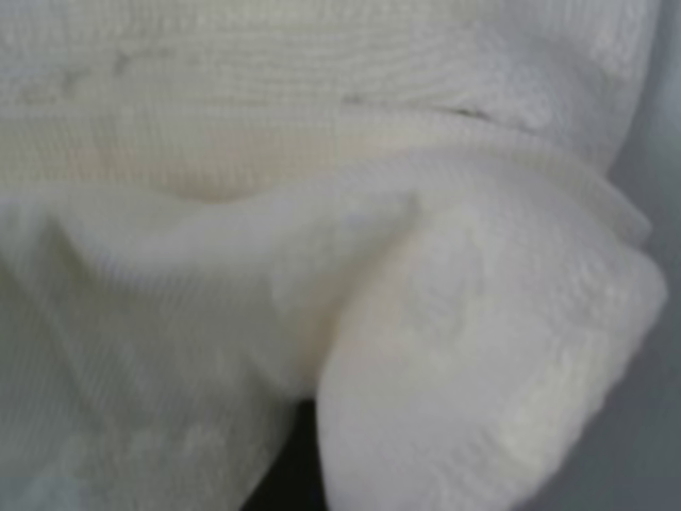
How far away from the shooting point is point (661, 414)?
0.124 metres

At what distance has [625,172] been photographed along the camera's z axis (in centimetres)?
11.1

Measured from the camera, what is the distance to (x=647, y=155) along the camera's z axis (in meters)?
0.110

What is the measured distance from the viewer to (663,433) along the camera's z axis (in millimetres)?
125

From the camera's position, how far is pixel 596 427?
124mm

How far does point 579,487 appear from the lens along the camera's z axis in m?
0.129

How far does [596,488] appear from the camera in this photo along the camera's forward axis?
0.423 ft
